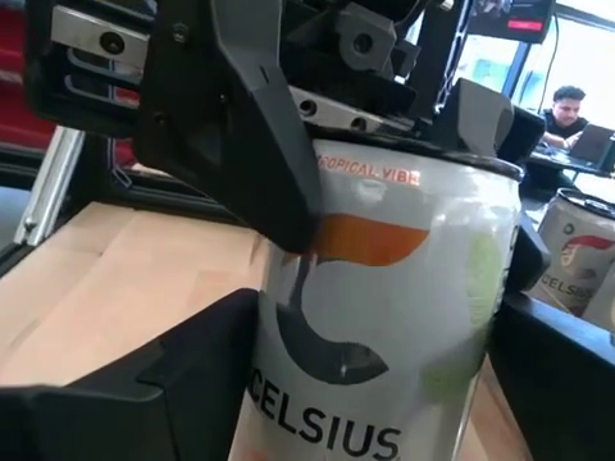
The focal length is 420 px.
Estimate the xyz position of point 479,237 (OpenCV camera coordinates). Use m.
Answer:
(0.033, 0.001, 0.078)

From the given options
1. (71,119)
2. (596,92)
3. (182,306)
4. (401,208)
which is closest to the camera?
(401,208)

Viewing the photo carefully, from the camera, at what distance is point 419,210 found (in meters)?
0.075

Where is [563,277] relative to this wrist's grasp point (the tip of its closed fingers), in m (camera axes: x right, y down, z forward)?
(0.144, 0.011, 0.145)

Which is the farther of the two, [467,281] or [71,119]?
[71,119]

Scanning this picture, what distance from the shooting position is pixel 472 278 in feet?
0.259

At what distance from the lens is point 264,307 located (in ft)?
0.301

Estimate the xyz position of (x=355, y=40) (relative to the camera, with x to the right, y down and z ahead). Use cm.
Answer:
(1.8, -7.0, 15.2)

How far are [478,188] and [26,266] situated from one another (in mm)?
397

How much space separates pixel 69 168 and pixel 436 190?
45.6 centimetres

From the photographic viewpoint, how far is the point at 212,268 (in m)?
0.421

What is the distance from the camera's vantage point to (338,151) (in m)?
0.080

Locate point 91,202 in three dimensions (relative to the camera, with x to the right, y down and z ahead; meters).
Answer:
(-0.247, -0.032, 0.496)

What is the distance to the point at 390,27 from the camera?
0.155m

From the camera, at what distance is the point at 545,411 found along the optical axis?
2.97 inches

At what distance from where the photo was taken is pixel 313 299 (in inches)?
3.21

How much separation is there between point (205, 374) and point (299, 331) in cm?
2.0

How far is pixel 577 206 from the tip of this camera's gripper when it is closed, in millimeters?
221

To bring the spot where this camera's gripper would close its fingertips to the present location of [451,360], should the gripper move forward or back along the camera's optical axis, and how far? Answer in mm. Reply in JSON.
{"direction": "back", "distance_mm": 27}

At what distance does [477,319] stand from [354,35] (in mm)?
114

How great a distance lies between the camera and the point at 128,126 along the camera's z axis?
0.433ft

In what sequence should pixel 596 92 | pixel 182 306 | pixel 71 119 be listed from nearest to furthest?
pixel 71 119
pixel 182 306
pixel 596 92

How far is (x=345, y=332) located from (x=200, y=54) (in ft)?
0.236

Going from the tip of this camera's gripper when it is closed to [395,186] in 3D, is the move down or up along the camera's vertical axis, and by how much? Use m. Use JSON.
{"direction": "up", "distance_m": 0.027}

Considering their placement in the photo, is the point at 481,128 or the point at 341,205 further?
the point at 481,128

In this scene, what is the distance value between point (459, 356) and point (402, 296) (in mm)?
18

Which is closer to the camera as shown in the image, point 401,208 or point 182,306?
point 401,208
